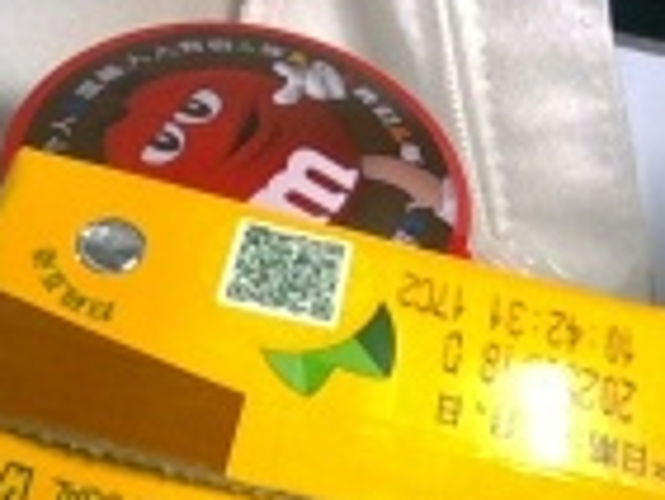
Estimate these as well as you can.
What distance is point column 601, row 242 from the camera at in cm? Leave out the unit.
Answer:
19.7
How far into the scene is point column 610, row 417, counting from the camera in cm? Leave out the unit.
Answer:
8.2
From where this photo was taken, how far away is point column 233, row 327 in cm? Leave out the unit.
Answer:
8.1
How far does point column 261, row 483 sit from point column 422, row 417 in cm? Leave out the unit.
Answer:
1.4
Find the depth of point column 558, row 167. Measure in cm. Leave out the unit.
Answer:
19.4
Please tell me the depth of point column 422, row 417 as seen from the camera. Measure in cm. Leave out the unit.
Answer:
7.9
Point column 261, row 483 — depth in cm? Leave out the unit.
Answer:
7.2
